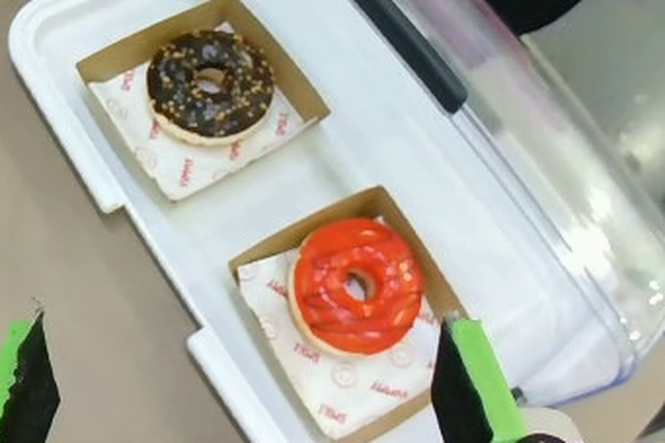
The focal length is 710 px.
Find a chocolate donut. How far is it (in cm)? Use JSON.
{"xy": [209, 77], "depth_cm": 51.2}
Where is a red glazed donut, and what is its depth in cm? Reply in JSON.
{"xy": [342, 252], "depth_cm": 45.6}
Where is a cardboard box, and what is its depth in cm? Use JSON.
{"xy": [373, 203], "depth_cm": 48.8}
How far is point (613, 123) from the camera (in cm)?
178.3
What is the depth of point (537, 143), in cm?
34.1
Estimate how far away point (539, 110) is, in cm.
35.5
